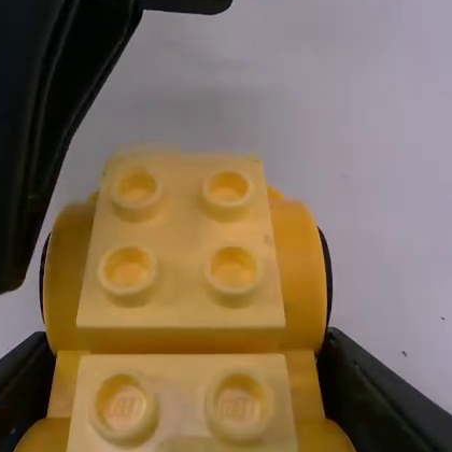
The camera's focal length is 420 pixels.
- How far is it from the fingertips to the yellow assembly near (179, 302)? Give it in cm.
= 3.3
